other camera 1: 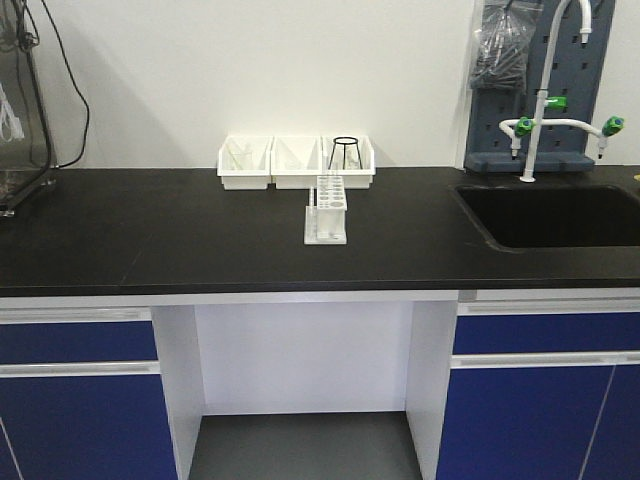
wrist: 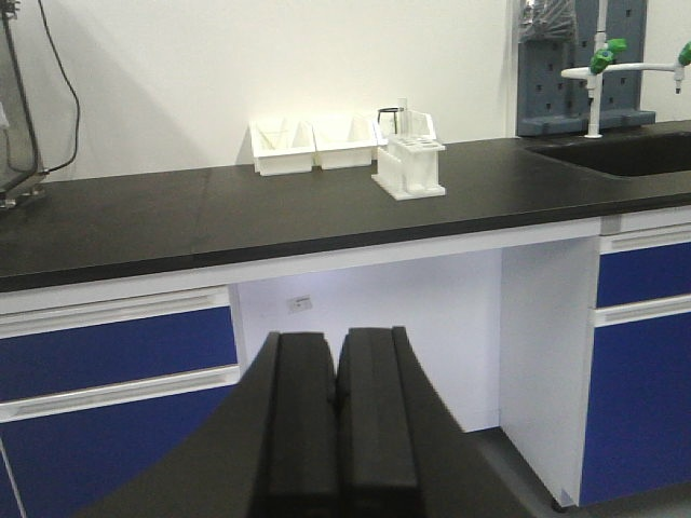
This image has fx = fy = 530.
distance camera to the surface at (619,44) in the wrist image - 142 cm
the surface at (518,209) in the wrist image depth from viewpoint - 91 cm
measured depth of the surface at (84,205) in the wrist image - 116 cm
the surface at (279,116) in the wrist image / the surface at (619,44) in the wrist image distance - 93 cm
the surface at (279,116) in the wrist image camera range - 150 cm
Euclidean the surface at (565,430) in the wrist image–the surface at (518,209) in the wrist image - 56 cm
